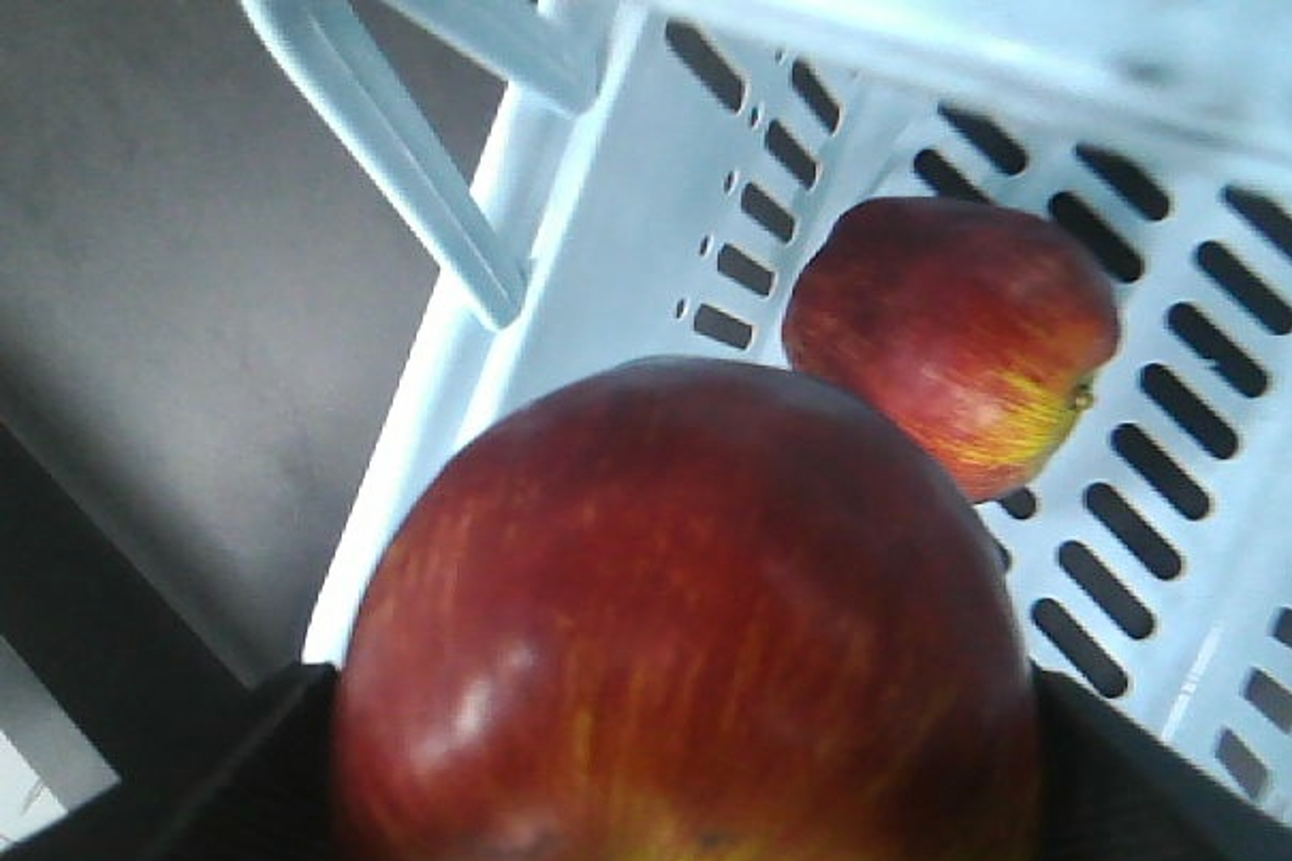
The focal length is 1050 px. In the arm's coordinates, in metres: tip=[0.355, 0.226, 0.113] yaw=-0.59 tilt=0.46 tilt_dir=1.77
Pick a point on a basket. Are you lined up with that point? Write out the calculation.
Basket: at (680, 148)
Spot straight below the gripper: (696, 751)
Gap right in the picture ~ -0.041 m
Gap up in the picture ~ 0.097 m
Picture right, in the arm's axes = (cos(yaw), sin(yaw)) = (cos(-0.59), sin(-0.59)) = (0.831, -0.556)
Picture up, in the arm's axes = (-sin(yaw), cos(yaw)) = (0.556, 0.831)
Move = gap right * picture right + gap up * picture up = -0.041 * (0.831, -0.556) + 0.097 * (0.556, 0.831) = (0.020, 0.103) m
New position = tip + move = (0.355, 0.226) + (0.020, 0.103) = (0.375, 0.329) m
Distance to move = sqrt(0.020**2 + 0.103**2) = 0.105 m
Lined up (within 0.02 m)? 0.105 >= 0.02, so no
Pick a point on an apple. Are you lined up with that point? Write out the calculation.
Apple: at (686, 746)
Spot straight below the gripper: (696, 751)
Gap right in the picture ~ 0.010 m
Gap up in the picture ~ 0.010 m
Picture right, in the arm's axes = (cos(yaw), sin(yaw)) = (cos(-0.59), sin(-0.59)) = (0.831, -0.556)
Picture up, in the arm's axes = (-sin(yaw), cos(yaw)) = (0.556, 0.831)
Move = gap right * picture right + gap up * picture up = 0.010 * (0.831, -0.556) + 0.010 * (0.556, 0.831) = (0.014, 0.003) m
New position = tip + move = (0.355, 0.226) + (0.014, 0.003) = (0.369, 0.229) m
Distance to move = sqrt(0.014**2 + 0.003**2) = 0.014 m
Lined up (within 0.02 m)? 0.014 < 0.02, so yes
